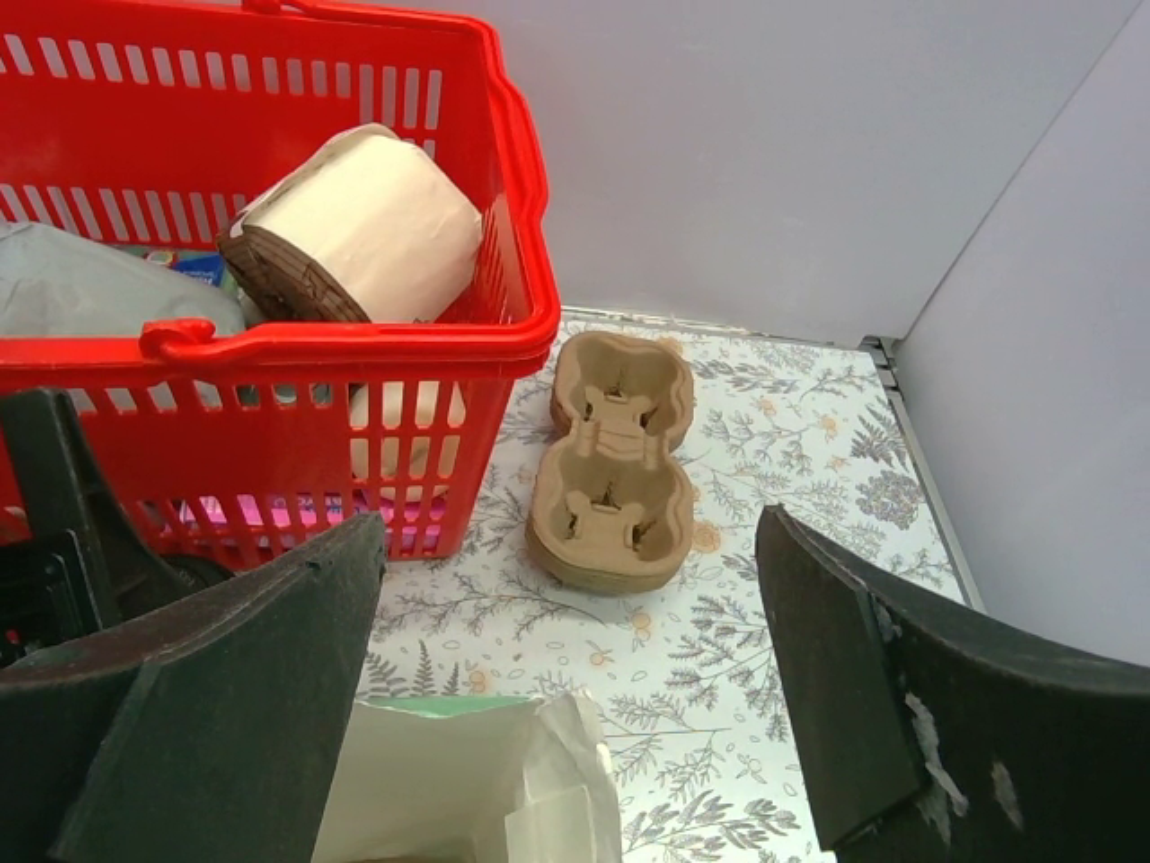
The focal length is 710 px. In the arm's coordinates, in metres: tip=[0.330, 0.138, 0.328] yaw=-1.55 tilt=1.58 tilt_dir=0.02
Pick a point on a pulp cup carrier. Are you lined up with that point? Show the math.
Pulp cup carrier: pixel (611, 468)
Spot straight below the gripper: (492, 837)
Error right in the picture ≈ 0.065 m
Error up in the picture ≈ 0.226 m
Picture right, in the arm's axes = (cos(yaw), sin(yaw)) = (cos(-1.55), sin(-1.55)) = (0.021, -1.000)
Picture up, in the arm's axes = (-sin(yaw), cos(yaw)) = (1.000, 0.021)
Move = error right × picture right + error up × picture up = 0.065 × (0.021, -1.000) + 0.226 × (1.000, 0.021) = (0.227, -0.060) m
Target = tip + move = (0.330, 0.138) + (0.227, -0.060) = (0.557, 0.078) m
Distance to move = √(0.227² + (-0.060)²) = 0.235 m
Lined up (within 0.02 m)? 0.235 ≥ 0.02, so no
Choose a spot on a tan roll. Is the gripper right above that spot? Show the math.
Tan roll: pixel (362, 223)
Spot straight below the gripper: (492, 837)
Error right in the picture ≈ -0.101 m
Error up in the picture ≈ 0.253 m
Picture right, in the arm's axes = (cos(yaw), sin(yaw)) = (cos(-1.55), sin(-1.55)) = (0.021, -1.000)
Picture up, in the arm's axes = (-sin(yaw), cos(yaw)) = (1.000, 0.021)
Move = error right × picture right + error up × picture up = -0.101 × (0.021, -1.000) + 0.253 × (1.000, 0.021) = (0.251, 0.106) m
Target = tip + move = (0.330, 0.138) + (0.251, 0.106) = (0.581, 0.244) m
Distance to move = √(0.251² + 0.106²) = 0.272 m
Lined up (within 0.02 m)? 0.272 ≥ 0.02, so no
